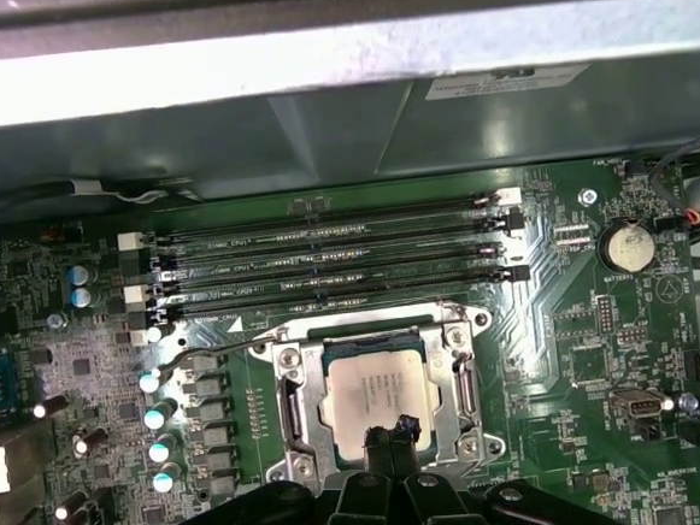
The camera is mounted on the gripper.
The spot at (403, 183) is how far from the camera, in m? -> ~0.203 metres
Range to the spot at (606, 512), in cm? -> ~20.9 centimetres
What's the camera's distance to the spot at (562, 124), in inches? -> ~5.5 inches
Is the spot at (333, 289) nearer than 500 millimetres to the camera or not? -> yes
